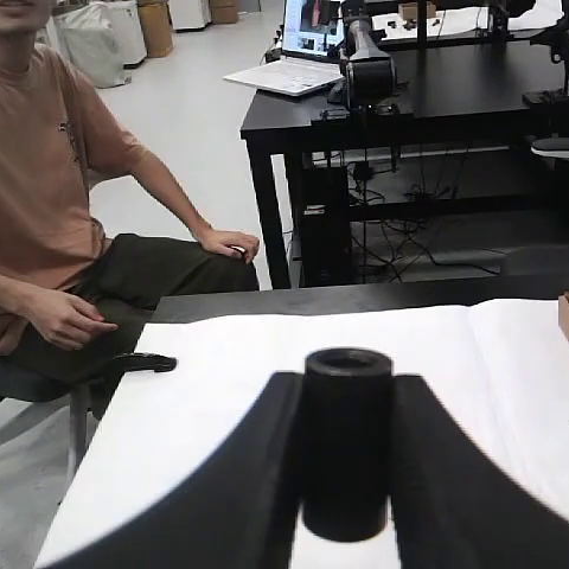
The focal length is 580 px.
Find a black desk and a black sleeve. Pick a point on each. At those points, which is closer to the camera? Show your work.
Black desk: pixel (459, 108), depth ≈ 147.2 cm
Black sleeve: pixel (345, 441), depth ≈ 10.6 cm
Depths: 10.6 < 147.2
Answer: black sleeve
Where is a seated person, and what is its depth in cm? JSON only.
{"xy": [45, 200], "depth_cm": 120.4}
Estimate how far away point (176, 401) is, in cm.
62.9
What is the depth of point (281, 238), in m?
1.599
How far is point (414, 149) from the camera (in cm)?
305.7
